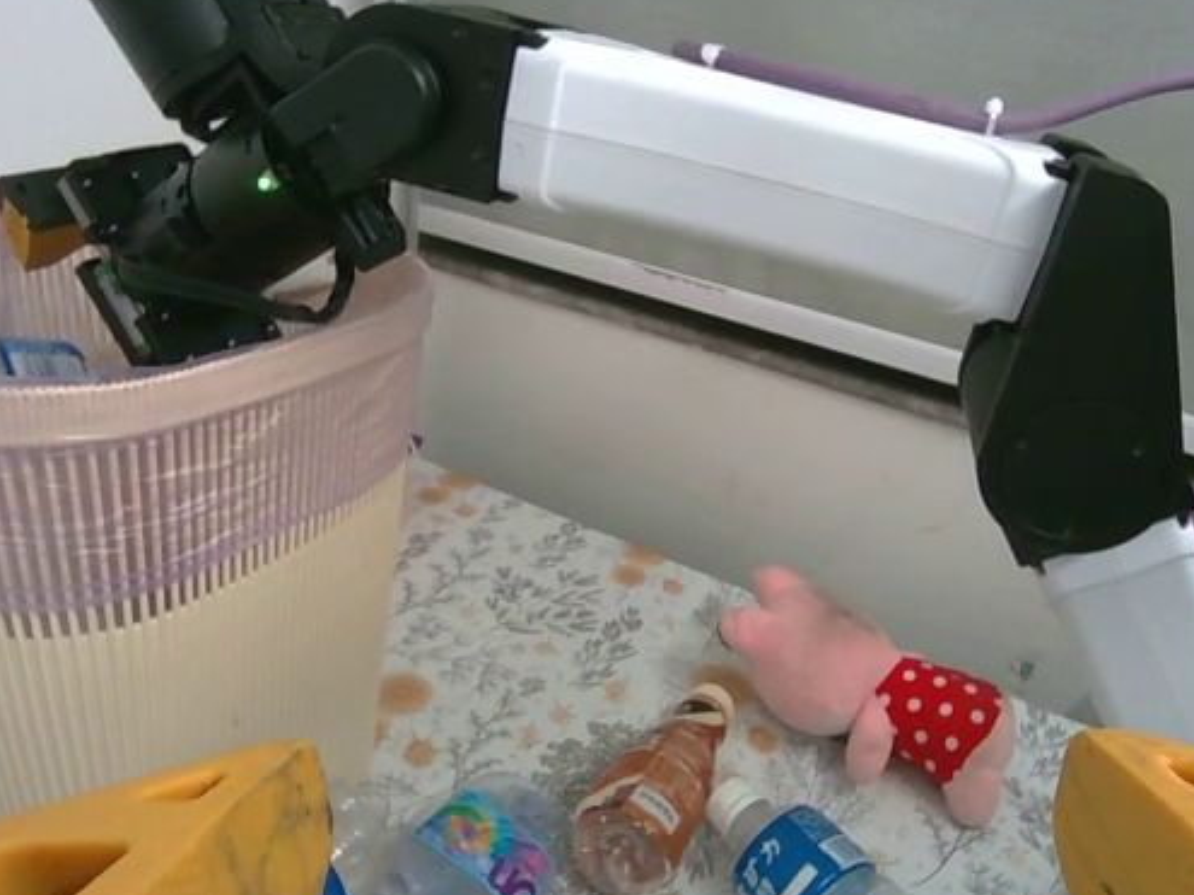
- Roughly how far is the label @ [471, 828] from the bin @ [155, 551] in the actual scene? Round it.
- 22cm
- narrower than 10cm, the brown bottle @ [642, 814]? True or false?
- true
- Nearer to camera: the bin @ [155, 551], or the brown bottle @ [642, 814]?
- the bin
